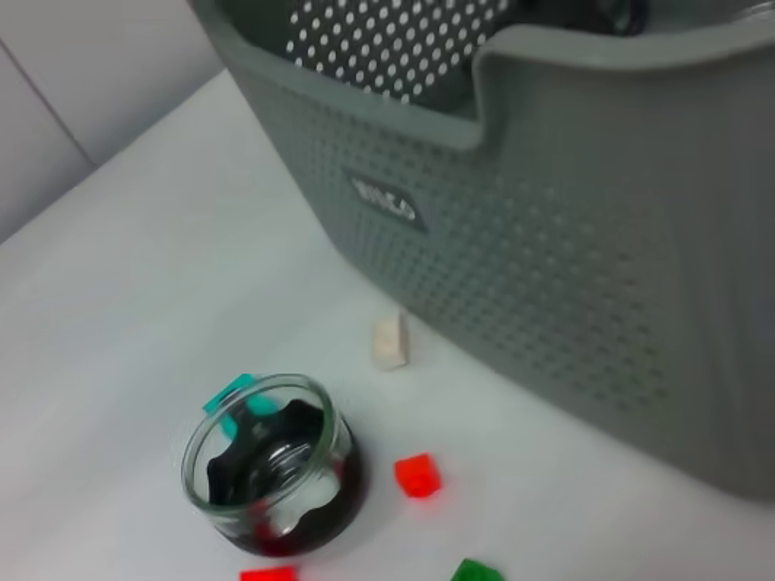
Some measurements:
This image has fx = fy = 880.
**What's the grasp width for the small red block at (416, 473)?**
1.8 centimeters

